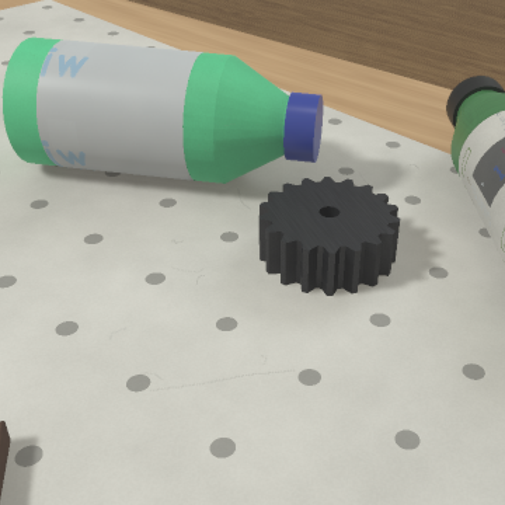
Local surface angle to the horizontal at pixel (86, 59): 20°
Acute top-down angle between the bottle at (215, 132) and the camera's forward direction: 77°
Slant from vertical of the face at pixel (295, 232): 90°
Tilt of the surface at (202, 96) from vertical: 44°
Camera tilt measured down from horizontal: 35°
